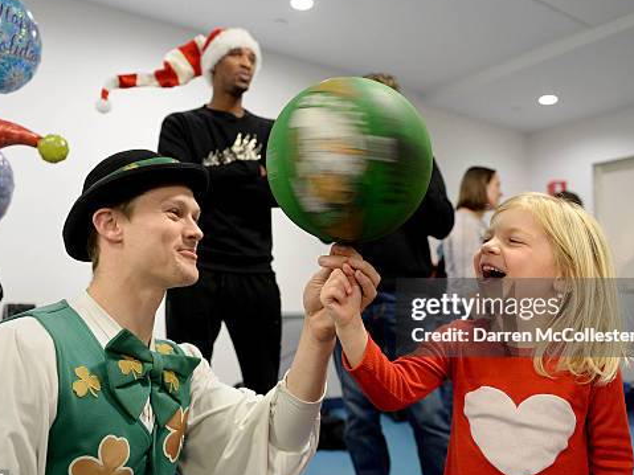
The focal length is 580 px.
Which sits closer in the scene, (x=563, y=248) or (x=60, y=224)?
(x=563, y=248)

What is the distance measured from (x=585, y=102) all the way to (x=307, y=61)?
9.71 ft

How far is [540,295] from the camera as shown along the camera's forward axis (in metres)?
1.24

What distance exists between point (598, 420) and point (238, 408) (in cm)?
69

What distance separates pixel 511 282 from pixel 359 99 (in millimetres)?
597

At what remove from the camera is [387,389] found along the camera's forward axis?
1131mm

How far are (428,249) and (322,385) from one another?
3.89 feet

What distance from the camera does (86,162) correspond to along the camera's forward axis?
3.77 metres

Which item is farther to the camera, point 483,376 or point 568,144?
point 568,144

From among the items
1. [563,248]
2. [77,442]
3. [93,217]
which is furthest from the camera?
[563,248]

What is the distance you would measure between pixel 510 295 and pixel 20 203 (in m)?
3.17

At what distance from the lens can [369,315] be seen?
1.99m

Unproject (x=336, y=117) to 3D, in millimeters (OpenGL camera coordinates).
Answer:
(29, 176, -846)

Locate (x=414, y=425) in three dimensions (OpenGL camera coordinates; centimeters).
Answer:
(33, -63, -194)

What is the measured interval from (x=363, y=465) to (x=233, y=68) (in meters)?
1.48

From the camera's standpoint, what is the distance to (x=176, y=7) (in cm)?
396

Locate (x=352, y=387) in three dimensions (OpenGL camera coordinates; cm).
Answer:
(13, -54, -210)

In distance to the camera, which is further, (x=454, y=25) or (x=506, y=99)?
(x=506, y=99)

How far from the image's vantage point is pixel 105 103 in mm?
2321

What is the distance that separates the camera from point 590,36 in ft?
14.5

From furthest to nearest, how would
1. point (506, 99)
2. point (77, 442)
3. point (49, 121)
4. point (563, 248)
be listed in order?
point (506, 99)
point (49, 121)
point (563, 248)
point (77, 442)

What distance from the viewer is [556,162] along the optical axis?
661 cm

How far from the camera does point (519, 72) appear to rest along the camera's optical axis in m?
5.01
